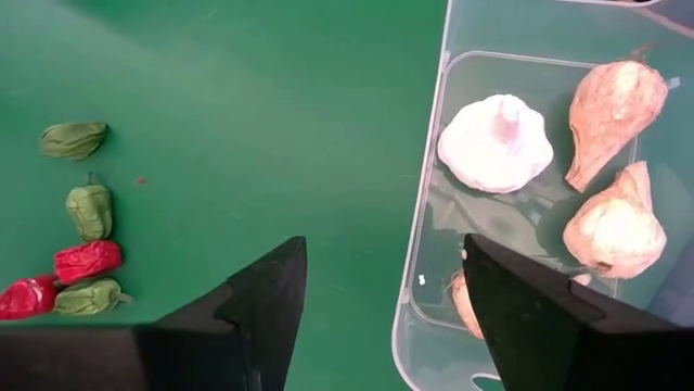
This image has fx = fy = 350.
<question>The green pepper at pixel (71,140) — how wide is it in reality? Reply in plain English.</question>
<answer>Roughly 0.9 inches.</answer>
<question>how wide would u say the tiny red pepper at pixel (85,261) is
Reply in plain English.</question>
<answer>0.8 inches or so.</answer>
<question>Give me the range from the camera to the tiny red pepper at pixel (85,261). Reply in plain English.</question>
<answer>8.7 inches or so.</answer>
